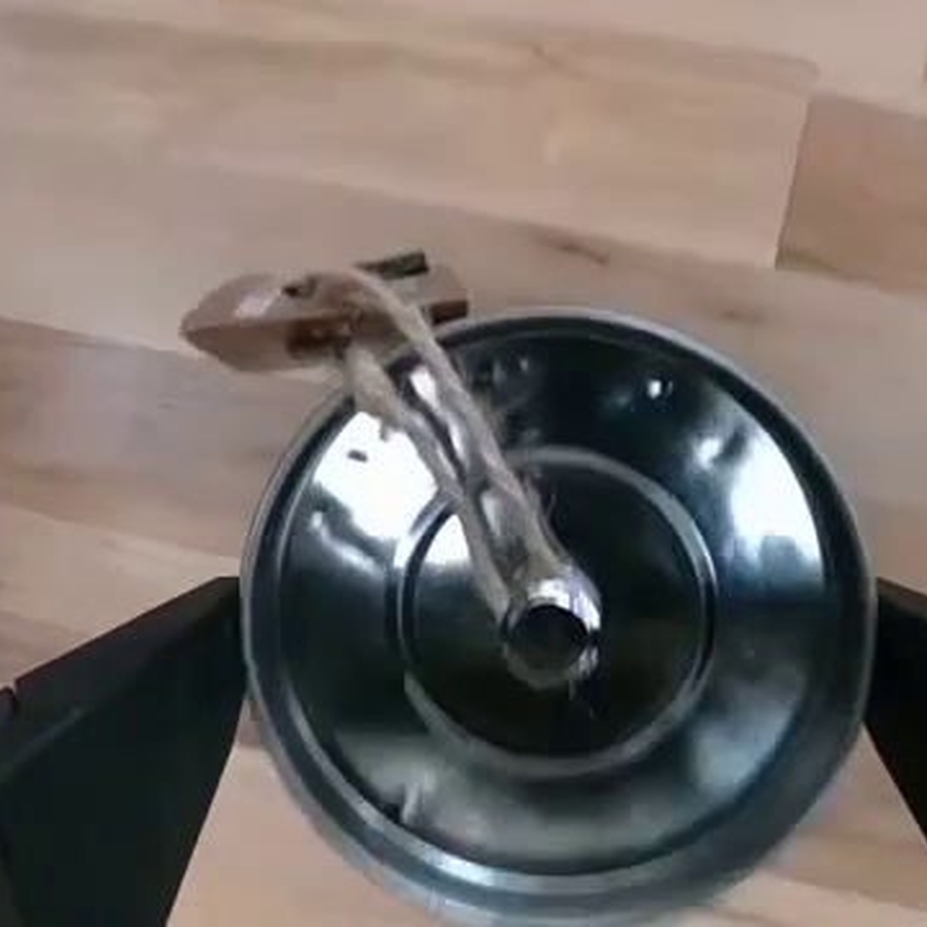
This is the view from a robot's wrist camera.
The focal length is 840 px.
Measured left/right from the fingertips, the metal tin at <544, 807> sits 0.5 centimeters left.
Per the wrist feed, pointing the jaws at the metal tin at <544, 807> needs a move down.
